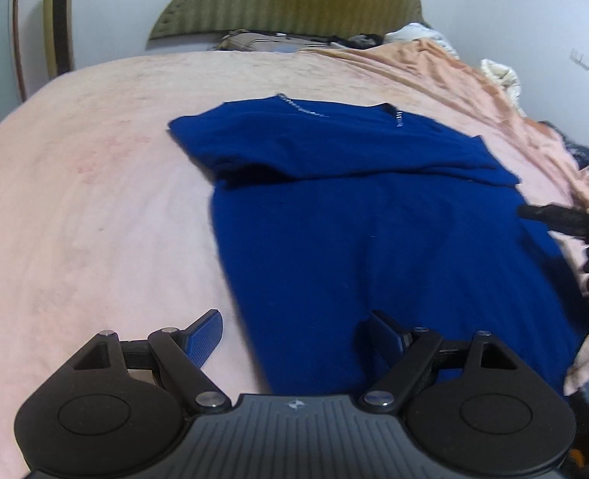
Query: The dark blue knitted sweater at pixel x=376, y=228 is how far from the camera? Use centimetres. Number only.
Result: 21.6
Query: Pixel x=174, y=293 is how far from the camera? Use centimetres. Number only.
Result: 15.5
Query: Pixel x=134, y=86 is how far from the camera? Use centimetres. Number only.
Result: 39.6
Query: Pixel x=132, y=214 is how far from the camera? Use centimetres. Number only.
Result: 19.3
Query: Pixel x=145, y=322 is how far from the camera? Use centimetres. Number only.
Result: 13.9
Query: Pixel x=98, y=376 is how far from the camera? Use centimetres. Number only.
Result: 5.7
